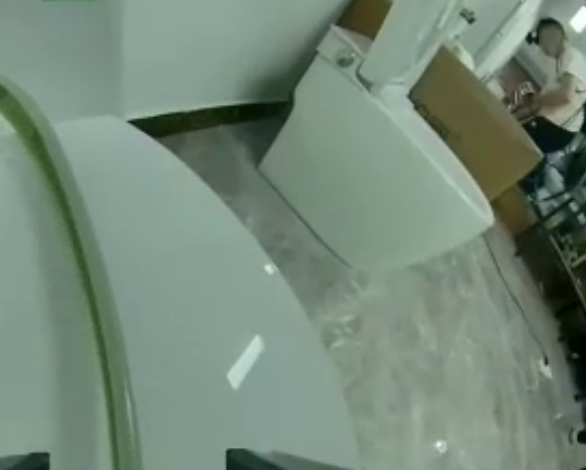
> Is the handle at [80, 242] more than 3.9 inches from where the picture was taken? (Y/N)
Y
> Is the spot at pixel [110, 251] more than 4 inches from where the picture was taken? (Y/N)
Y
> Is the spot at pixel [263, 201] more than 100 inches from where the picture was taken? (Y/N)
N
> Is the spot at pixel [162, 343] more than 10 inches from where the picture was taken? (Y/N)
N
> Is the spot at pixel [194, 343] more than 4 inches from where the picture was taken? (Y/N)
Y
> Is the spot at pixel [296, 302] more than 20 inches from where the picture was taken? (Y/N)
N
